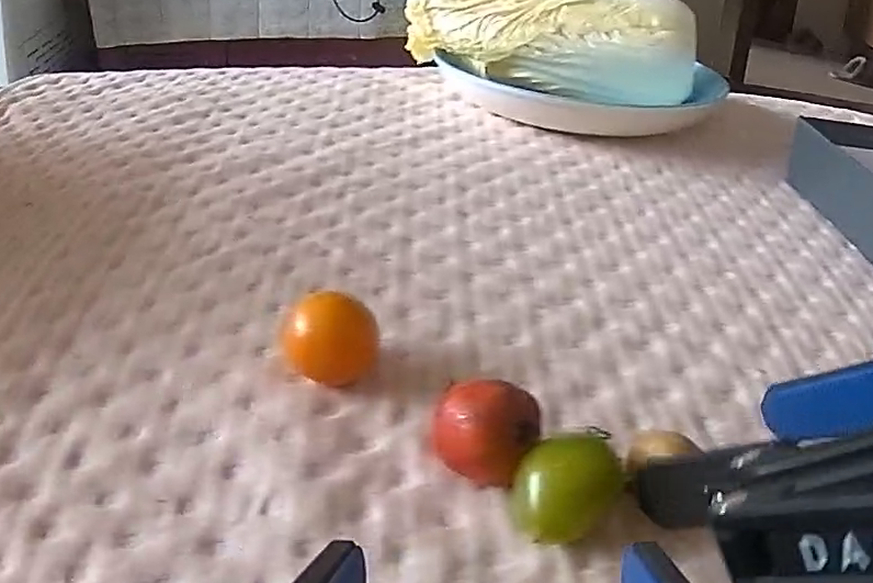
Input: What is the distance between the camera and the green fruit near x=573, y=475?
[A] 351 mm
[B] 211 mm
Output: [B]
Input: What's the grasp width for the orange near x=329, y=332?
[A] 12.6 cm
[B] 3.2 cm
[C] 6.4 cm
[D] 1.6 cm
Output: [B]
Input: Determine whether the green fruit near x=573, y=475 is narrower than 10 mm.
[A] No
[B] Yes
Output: [A]
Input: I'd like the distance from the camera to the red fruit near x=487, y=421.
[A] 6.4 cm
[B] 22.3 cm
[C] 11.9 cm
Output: [B]
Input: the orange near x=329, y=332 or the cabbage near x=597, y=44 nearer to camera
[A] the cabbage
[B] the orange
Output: [B]
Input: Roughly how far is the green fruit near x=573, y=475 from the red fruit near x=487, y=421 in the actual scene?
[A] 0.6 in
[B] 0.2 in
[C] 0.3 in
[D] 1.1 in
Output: [D]
